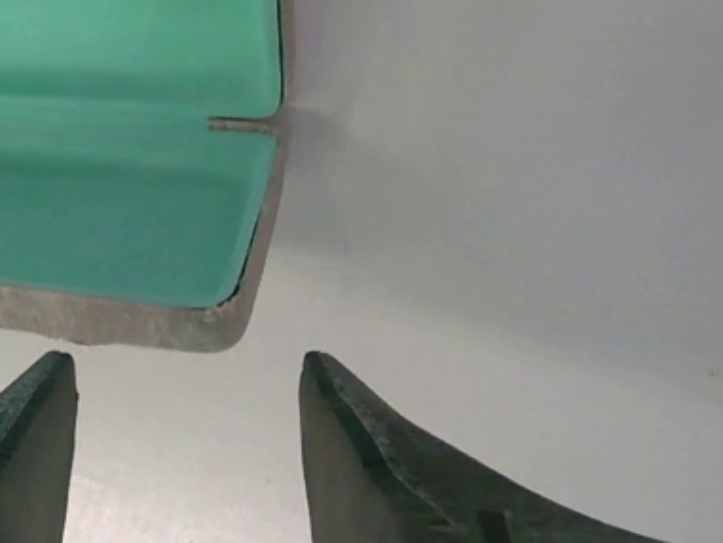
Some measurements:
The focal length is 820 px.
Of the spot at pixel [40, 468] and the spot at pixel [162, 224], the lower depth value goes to the spot at pixel [40, 468].
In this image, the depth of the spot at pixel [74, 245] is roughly 18.4 centimeters.
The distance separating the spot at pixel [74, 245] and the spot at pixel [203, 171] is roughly 4.2 centimeters.
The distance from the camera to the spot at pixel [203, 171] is 21.0 centimeters.
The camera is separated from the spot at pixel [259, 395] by 22.3 centimeters.
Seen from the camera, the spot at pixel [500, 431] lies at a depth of 22.0 centimeters.
